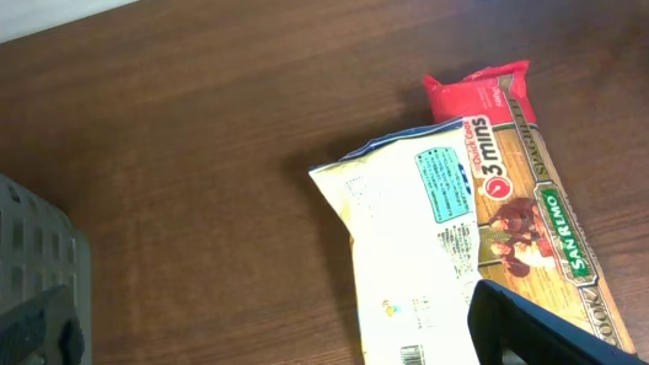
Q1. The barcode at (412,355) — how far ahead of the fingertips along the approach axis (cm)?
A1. 13.8

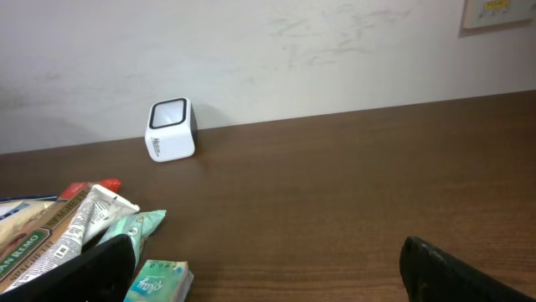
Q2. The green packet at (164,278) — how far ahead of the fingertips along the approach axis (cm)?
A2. 11.7

